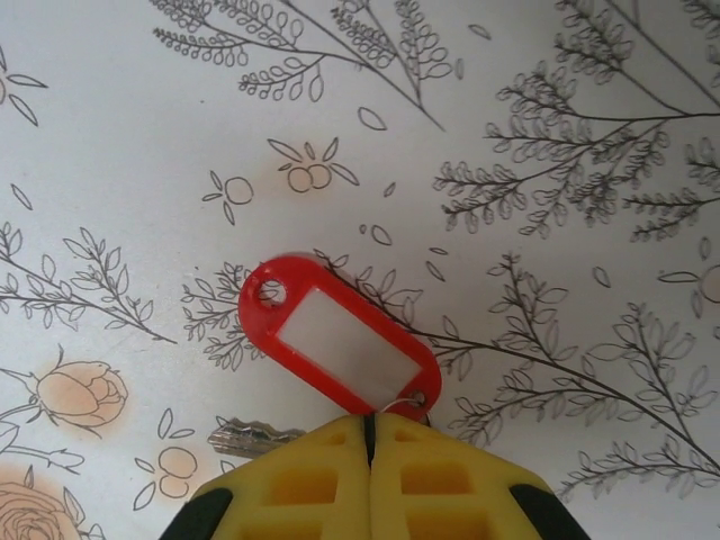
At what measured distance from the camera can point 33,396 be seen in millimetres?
96

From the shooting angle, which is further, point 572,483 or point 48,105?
point 572,483

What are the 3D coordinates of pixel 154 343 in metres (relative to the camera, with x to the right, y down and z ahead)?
(-0.045, 0.016, 0.095)

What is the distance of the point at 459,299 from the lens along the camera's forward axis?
0.317ft

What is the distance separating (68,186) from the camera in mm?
88

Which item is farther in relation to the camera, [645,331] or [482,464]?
[645,331]

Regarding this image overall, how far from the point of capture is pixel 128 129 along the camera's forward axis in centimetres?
8.7

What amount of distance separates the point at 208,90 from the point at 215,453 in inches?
3.12

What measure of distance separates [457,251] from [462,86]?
0.034m

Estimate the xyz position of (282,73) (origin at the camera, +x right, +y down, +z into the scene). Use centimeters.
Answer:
(-1.6, -3.9, 8.6)

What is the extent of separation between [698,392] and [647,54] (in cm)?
7.8

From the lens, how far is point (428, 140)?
0.295ft

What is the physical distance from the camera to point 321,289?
0.306 ft

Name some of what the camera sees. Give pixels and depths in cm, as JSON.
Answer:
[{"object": "flowered bench", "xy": [539, 135], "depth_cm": 9.1}, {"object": "red-tagged key", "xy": [339, 338], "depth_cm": 9.6}]

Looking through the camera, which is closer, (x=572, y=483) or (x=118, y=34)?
(x=118, y=34)

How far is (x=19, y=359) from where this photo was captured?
0.095 m

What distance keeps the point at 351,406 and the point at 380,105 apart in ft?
0.214

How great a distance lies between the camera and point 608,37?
88 millimetres
